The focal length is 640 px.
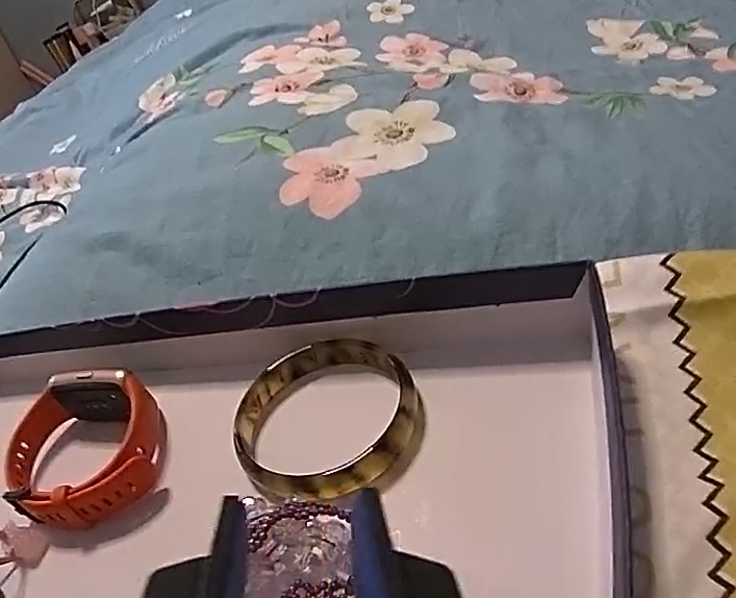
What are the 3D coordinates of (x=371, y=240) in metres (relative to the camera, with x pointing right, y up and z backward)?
(0.002, 0.038, -0.409)

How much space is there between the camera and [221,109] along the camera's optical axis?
1.918ft

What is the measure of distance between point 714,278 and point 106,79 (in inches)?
44.04

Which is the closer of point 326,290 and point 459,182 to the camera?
point 326,290

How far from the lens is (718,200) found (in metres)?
0.350

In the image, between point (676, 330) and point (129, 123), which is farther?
point (129, 123)

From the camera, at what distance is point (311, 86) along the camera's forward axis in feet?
1.925

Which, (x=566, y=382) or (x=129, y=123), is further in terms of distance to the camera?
(x=129, y=123)

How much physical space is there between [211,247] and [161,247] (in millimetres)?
47

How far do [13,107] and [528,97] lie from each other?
271.9cm

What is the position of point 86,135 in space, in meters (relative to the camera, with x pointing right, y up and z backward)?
(-0.446, 0.273, -0.944)

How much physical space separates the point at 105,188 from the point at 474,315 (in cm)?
46.1

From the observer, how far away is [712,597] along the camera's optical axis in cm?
13.1

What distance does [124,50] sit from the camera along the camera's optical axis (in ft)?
4.104

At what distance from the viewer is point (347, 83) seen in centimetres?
58.5

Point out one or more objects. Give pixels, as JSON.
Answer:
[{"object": "purple bead bracelet", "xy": [299, 591]}]

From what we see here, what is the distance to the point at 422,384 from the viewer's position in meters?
0.212

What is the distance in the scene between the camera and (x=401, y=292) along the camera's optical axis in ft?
0.694
